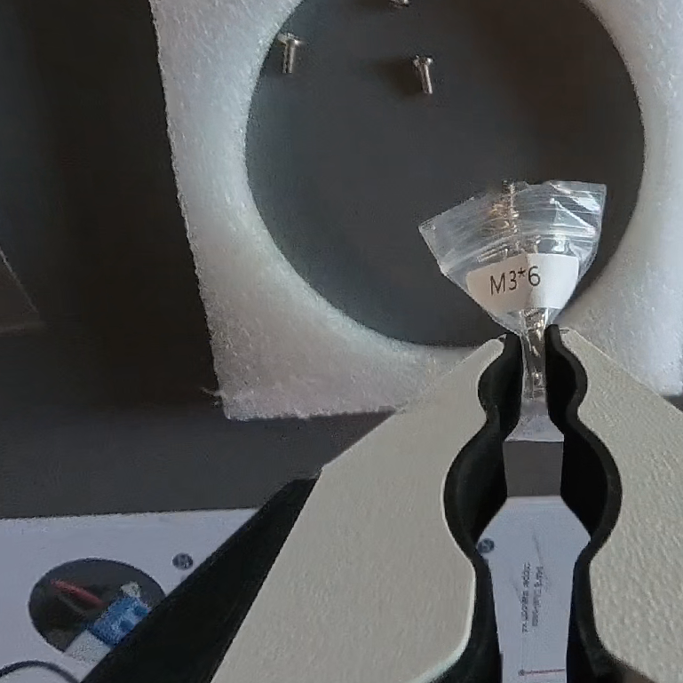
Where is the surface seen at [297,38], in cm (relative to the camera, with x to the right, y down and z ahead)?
(-0.6, -6.5, 17.0)

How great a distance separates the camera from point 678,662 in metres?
0.062

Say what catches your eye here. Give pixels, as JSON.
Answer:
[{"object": "small clear zip bag", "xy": [512, 243]}]

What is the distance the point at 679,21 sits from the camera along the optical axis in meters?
0.148

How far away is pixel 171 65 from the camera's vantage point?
164 mm

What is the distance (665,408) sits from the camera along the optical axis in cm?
9.9

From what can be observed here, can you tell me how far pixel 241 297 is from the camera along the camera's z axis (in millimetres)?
178

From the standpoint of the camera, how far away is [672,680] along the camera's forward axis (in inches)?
2.36

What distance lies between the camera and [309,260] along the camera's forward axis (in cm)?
18.6

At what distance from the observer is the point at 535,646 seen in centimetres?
21.5
